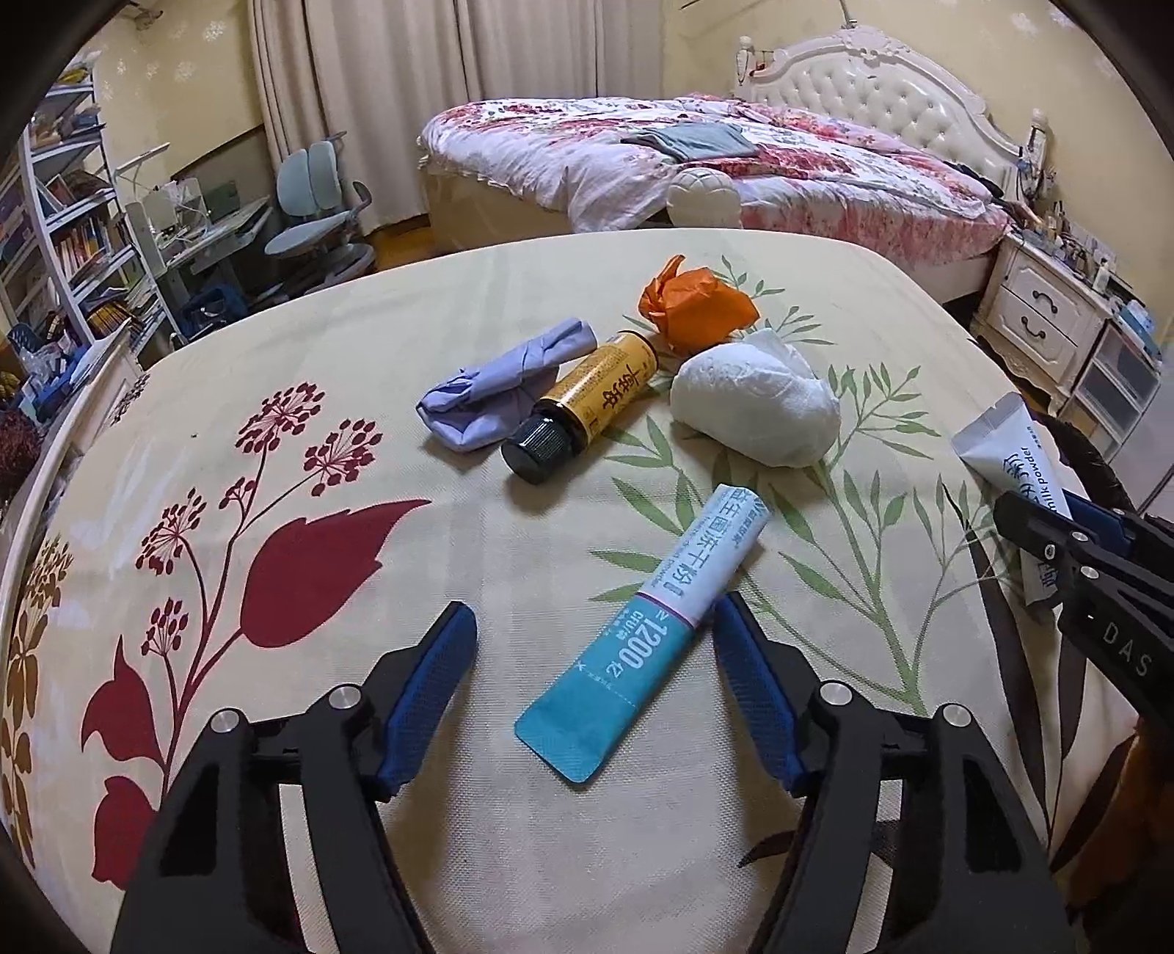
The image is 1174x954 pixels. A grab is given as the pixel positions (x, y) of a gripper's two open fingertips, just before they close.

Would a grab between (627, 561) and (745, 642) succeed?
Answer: Yes

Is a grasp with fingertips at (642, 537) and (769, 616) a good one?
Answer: Yes

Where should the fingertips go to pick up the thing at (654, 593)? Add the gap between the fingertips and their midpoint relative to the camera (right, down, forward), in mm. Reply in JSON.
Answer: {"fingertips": [[598, 580], [724, 669]], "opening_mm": 43, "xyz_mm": [19, 35, 117]}

